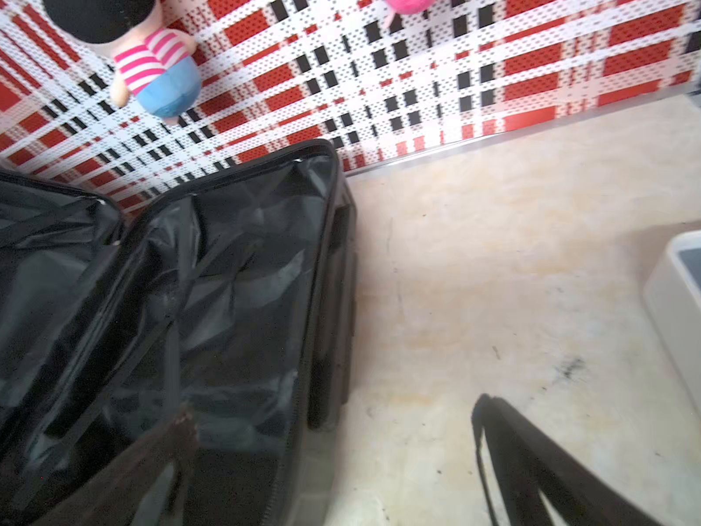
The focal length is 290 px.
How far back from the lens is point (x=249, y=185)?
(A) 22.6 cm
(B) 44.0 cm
(B) 44.0 cm
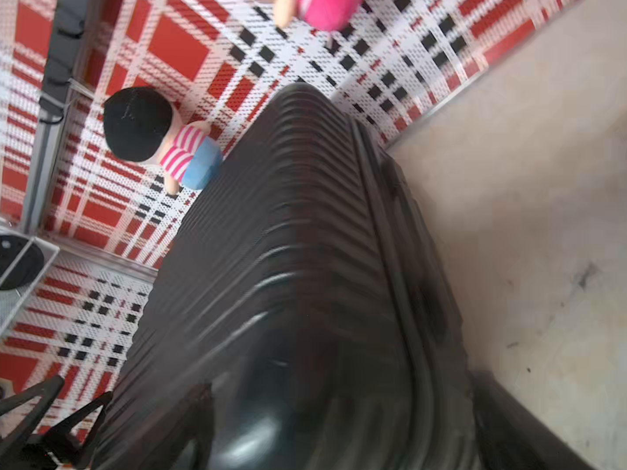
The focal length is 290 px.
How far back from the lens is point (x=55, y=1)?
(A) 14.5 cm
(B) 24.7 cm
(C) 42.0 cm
(C) 42.0 cm
